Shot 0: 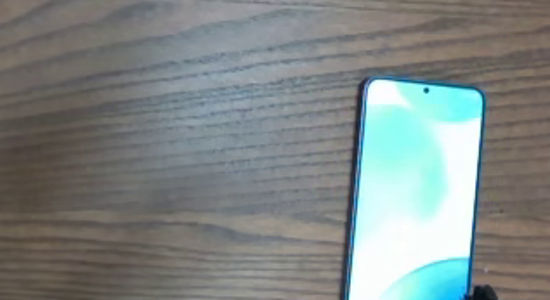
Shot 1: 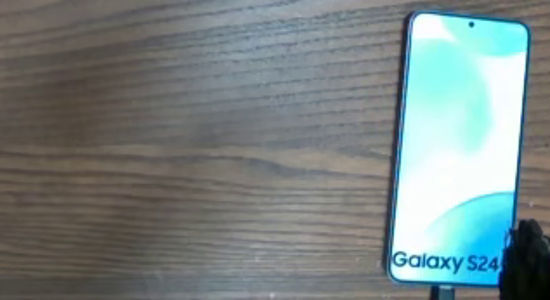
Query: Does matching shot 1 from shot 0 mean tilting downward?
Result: yes
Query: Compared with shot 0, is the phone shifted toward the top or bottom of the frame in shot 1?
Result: top
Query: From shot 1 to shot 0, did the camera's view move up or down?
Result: up
